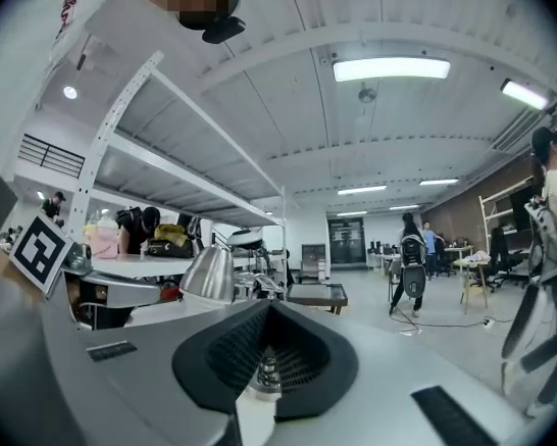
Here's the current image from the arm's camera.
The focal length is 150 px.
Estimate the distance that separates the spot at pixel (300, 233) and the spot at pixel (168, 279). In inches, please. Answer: I'd say 173.7 in.
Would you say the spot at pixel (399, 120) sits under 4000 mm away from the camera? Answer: yes
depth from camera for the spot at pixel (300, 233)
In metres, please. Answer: 5.259 m from the camera.
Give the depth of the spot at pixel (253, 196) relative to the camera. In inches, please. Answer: About 83.5 in from the camera.
